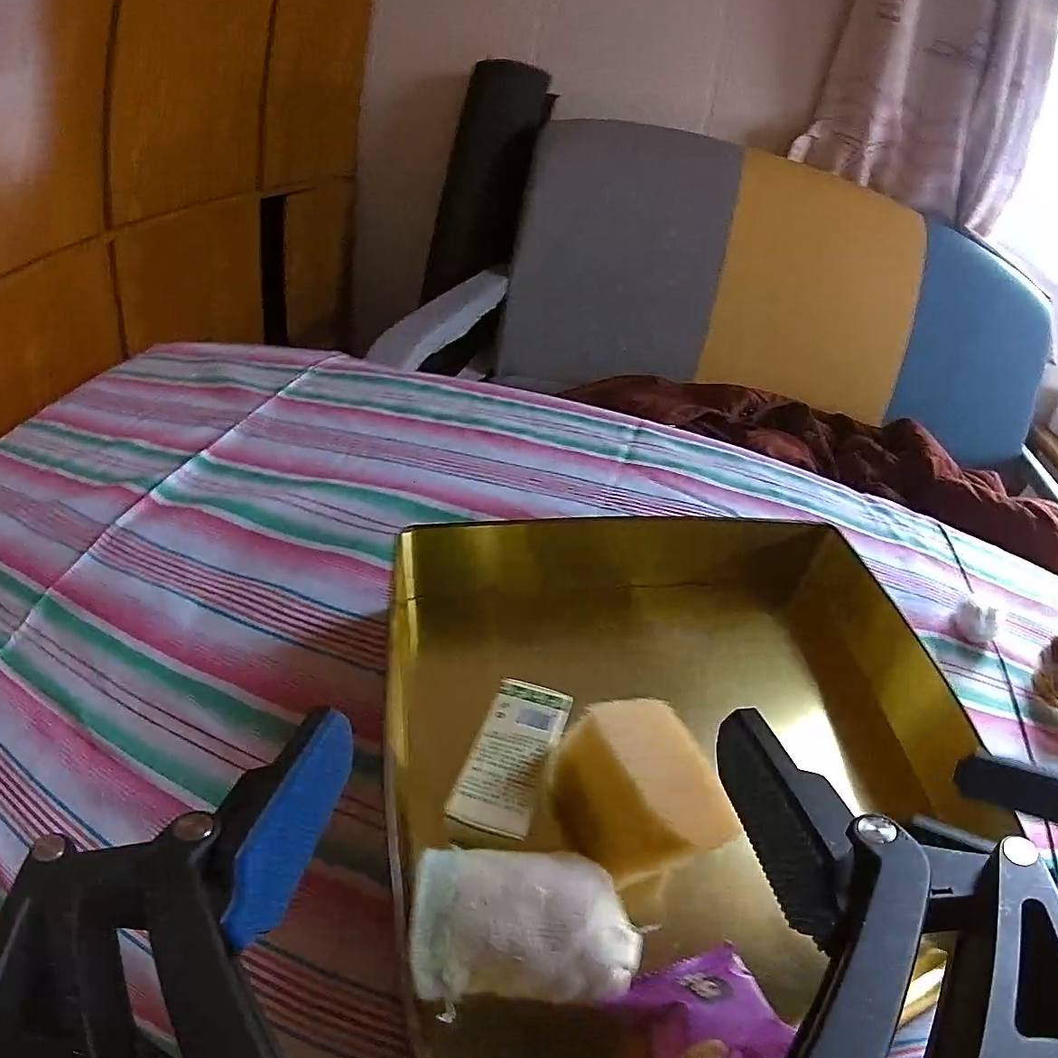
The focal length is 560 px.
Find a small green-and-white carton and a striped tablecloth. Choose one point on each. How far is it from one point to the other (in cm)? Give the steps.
Small green-and-white carton: at (512, 756), depth ~ 21.0 cm
Striped tablecloth: at (129, 562), depth ~ 30.3 cm
Gap across the image ~ 27.4 cm
Depth gap = 30.3 - 21.0 = 9.3 cm
Straight-line distance = sqrt(gap across the image**2 + depth gap**2) = sqrt(27.4**2 + 9.3**2) = 28.9 cm
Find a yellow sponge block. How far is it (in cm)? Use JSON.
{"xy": [639, 783], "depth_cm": 17.9}
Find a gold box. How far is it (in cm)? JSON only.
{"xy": [877, 635], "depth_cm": 28.8}
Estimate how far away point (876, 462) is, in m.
0.747
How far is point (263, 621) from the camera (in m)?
0.288
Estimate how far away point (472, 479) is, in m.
0.409
